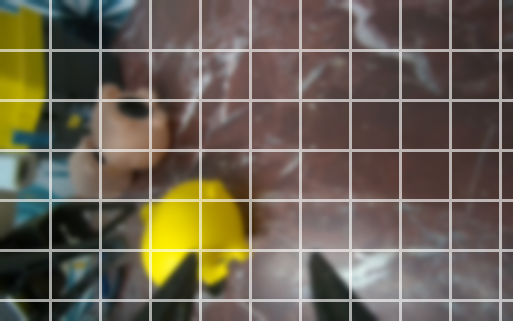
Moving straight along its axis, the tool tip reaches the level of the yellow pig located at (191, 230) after 5.8 cm.
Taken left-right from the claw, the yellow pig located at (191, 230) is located 5.6 cm left.
